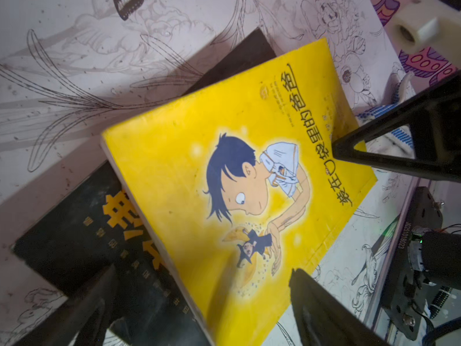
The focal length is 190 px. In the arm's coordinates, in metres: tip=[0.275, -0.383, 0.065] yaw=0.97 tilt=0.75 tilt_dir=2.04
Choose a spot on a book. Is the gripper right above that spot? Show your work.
Book: at (246, 198)
Going straight down, the gripper lands at: (197, 278)
Offset right in the picture ≈ 0.033 m
Offset up in the picture ≈ 0.037 m
Picture right, in the arm's axes = (cos(yaw), sin(yaw)) = (cos(0.97), sin(0.97)) = (0.565, 0.825)
Picture up, in the arm's axes = (-sin(yaw), cos(yaw)) = (-0.825, 0.565)
Move = offset right × picture right + offset up × picture up = 0.033 × (0.565, 0.825) + 0.037 × (-0.825, 0.565) = (-0.012, 0.048) m
Target = tip + move = (0.275, -0.383) + (-0.012, 0.048) = (0.263, -0.335) m
Distance to move = √((-0.012)² + 0.048²) = 0.049 m
Lined up (within 0.02 m)? 0.049 ≥ 0.02, so no
